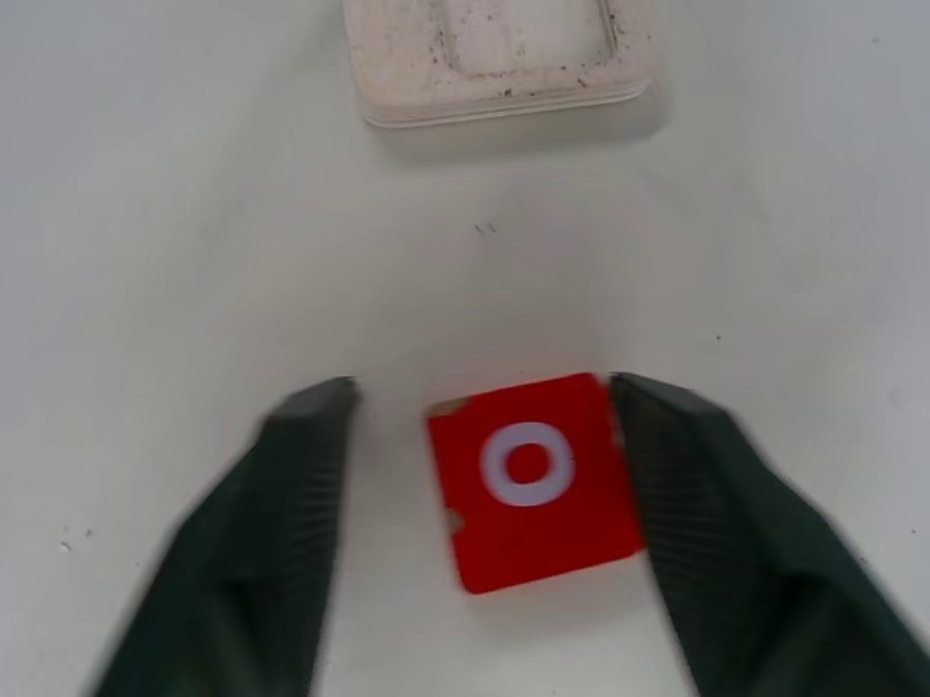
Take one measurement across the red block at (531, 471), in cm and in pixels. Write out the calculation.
Real size ≈ 3.3 cm
Endpoints: (513, 388), (554, 574)
Size in the image = sqrt((554 - 513)^2 + (574 - 388)^2) = 190 px
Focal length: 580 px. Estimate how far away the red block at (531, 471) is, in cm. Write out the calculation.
Depth = focal length * real size / size in the image = 580 * 3.3 / 190 = 10.1 cm
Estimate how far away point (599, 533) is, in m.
0.101
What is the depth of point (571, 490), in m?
0.102
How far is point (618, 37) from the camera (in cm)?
11.9
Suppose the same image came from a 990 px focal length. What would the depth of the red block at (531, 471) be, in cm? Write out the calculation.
Depth = focal length * real size / size in the image = 990 * 3.3 / 190 = 17.2 cm
